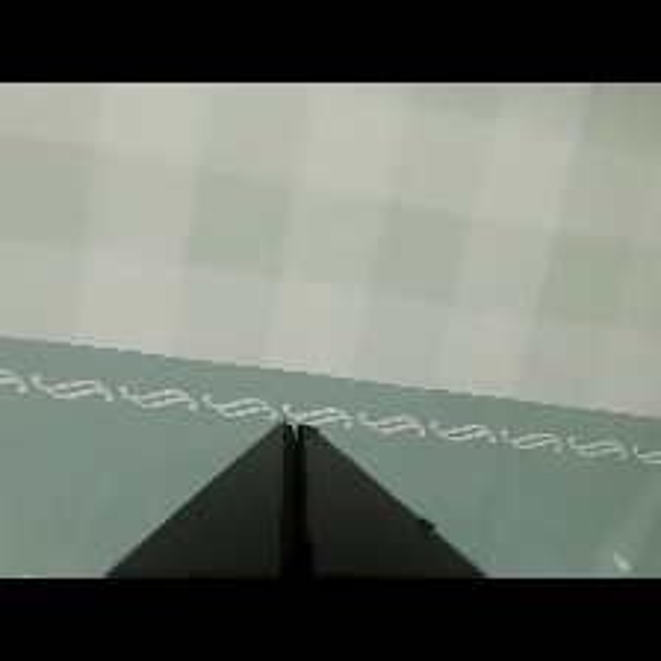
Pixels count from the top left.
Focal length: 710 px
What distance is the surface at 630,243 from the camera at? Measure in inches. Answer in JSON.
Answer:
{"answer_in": 12.3}
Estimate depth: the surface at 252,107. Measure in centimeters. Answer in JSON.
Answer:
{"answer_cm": 27.6}
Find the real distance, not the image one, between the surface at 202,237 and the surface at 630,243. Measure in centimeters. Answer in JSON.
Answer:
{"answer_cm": 18.7}
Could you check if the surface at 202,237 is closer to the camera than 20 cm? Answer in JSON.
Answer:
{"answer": false}
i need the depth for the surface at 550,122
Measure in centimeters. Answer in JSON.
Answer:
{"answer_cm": 29.5}
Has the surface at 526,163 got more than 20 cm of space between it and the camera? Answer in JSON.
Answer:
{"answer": true}
